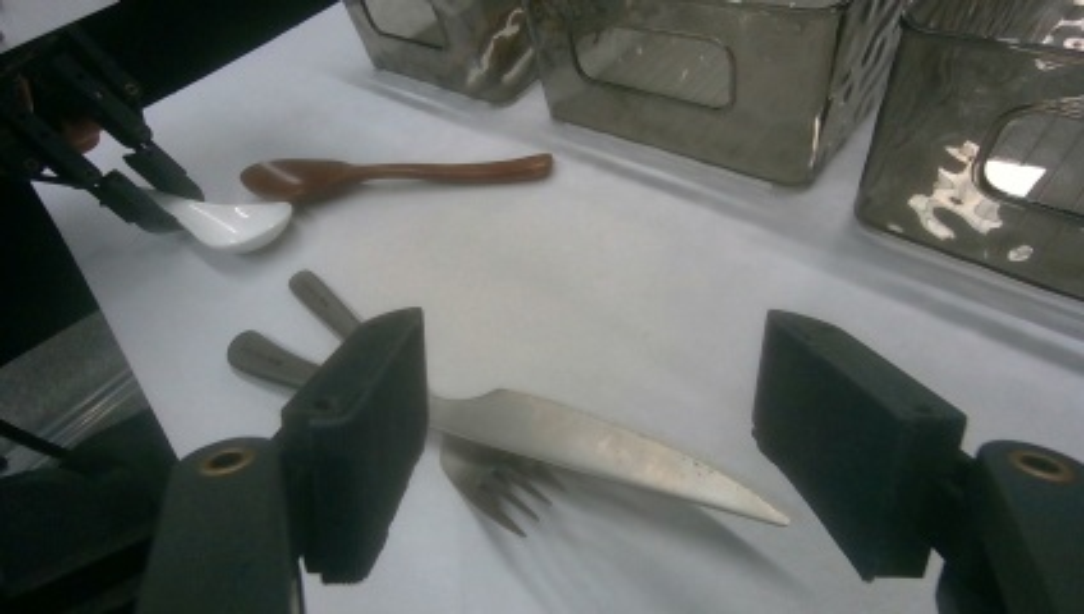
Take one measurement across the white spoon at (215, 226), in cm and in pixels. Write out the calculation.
Physical size ≈ 2.4 cm
Edge pixels: (214, 248), (218, 204)
Apparent size = √((218 - 214)² + (248 - 204)²) = 44 px
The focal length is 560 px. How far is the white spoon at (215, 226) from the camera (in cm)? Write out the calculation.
Depth = focal length · physical size / apparent size = 560 · 2.4 / 44 = 30.5 cm
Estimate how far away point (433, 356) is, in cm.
22.6
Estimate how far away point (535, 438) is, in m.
0.174
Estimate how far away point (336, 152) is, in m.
0.347
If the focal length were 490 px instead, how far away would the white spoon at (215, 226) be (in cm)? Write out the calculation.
Depth = focal length · physical size / apparent size = 490 · 2.4 / 44 = 26.7 cm
